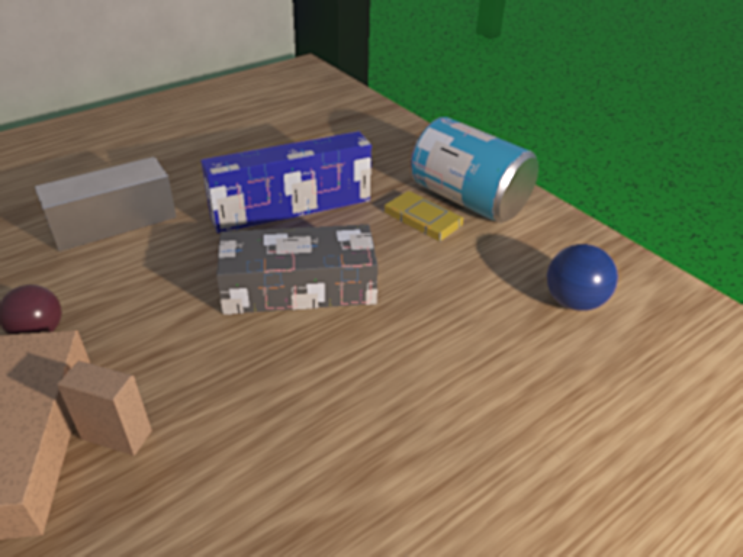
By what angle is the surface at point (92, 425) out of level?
Approximately 90 deg
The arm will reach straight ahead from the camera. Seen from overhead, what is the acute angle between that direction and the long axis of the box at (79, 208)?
Approximately 57 deg
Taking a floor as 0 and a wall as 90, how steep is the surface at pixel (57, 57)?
Approximately 90 deg
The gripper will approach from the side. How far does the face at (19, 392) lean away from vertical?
Approximately 90 deg
